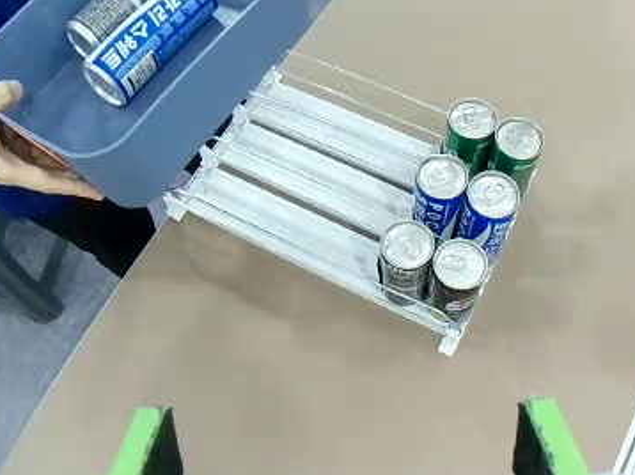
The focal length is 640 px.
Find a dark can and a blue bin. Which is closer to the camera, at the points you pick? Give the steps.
Dark can: pixel (458, 263), depth ≈ 59.3 cm
Blue bin: pixel (126, 149), depth ≈ 45.5 cm
Depths: 45.5 < 59.3
Closer: blue bin
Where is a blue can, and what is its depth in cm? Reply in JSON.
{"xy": [158, 29], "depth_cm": 53.5}
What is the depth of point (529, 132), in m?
0.64
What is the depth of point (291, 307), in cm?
70.9
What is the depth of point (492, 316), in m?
0.70
